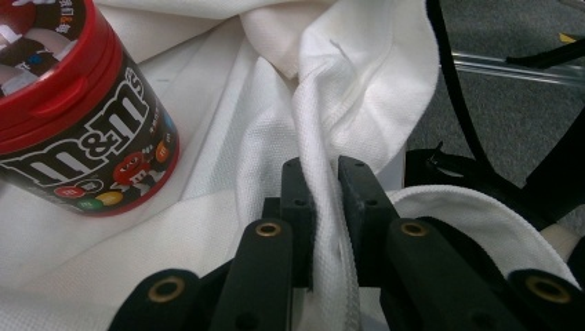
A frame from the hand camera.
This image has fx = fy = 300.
Operator: Estimate how far from the lens the spot at pixel (306, 159) is. Answer in millimeters. Answer in JSON.
Robot: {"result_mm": 92}
Operator: Please tell me the depth of the spot at pixel (558, 36) as seen from the camera. Answer in millimeters. Answer in JSON.
Robot: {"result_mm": 1065}
Operator: Depth to the spot at pixel (467, 226), please. Answer in millimeters. Answer in JSON.
Robot: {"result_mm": 101}
Operator: How far off is the spot at pixel (341, 197) from whoever took this picture? Answer in millimeters. Answer in JSON.
Robot: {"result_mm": 91}
Operator: Find the depth of the spot at pixel (352, 191). Answer in millimeters. Answer in JSON.
Robot: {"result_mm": 83}
Operator: Figure out whether the spot at pixel (225, 182) or the spot at pixel (498, 120) is nearer the camera. Answer in JSON.
Robot: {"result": "spot at pixel (225, 182)"}
